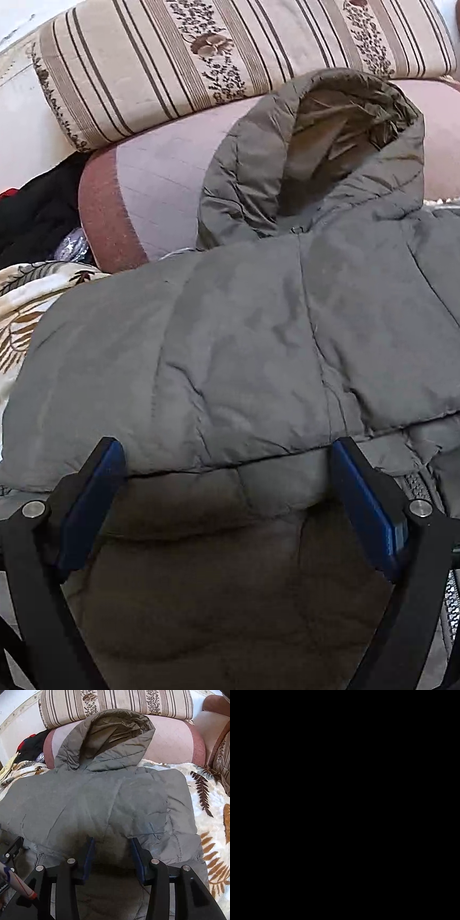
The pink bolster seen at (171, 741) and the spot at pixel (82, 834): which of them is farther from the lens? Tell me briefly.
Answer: Farther: the pink bolster seen at (171, 741)
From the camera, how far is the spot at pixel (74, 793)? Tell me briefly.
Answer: 16.4 cm.
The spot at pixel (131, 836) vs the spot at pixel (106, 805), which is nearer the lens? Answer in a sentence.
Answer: The nearer one is the spot at pixel (131, 836).
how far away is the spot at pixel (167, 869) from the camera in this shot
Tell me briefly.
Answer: About 6.0 cm.
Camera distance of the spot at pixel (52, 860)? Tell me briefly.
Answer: 13.0 cm from the camera.
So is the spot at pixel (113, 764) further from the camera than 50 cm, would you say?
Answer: No
